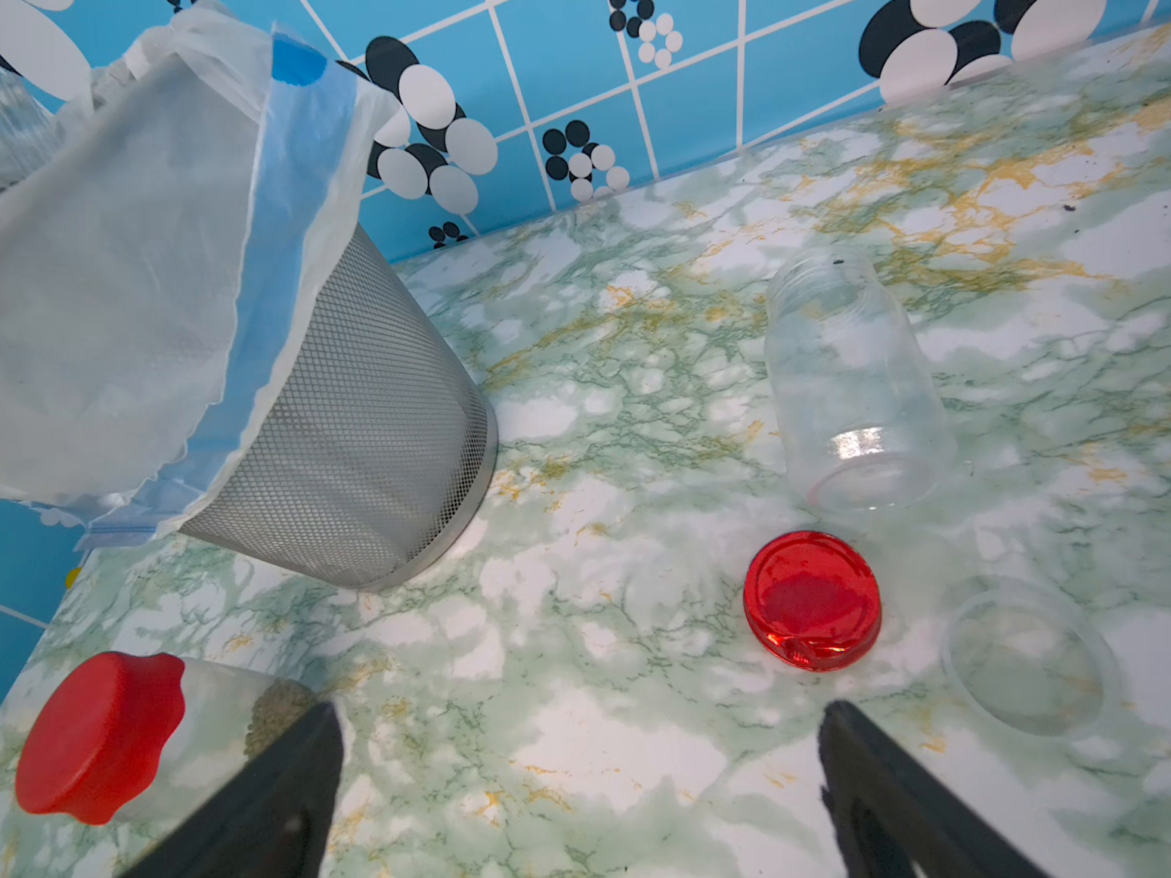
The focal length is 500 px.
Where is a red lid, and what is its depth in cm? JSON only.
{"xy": [108, 721], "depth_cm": 23.3}
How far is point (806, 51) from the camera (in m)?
0.435
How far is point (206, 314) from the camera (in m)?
0.184
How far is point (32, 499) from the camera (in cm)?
19.6
